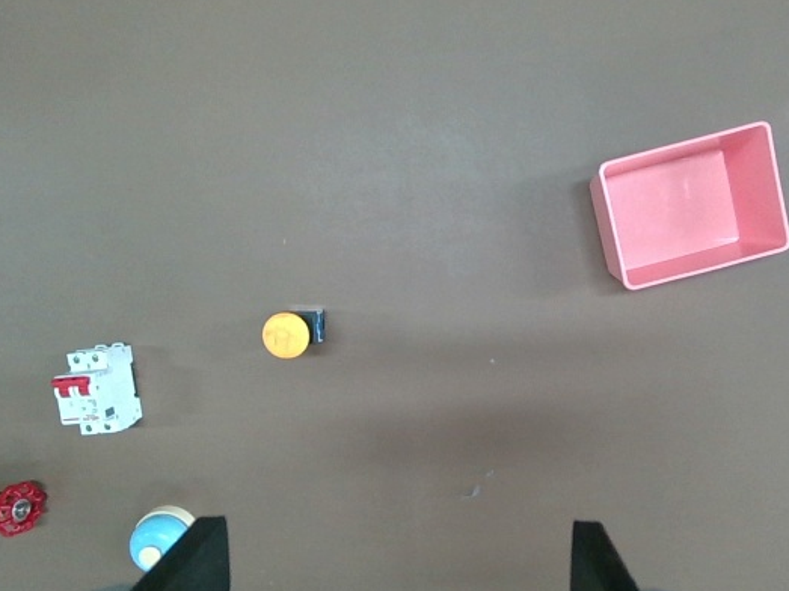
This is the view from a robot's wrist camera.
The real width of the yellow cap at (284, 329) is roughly 3.7 centimetres.
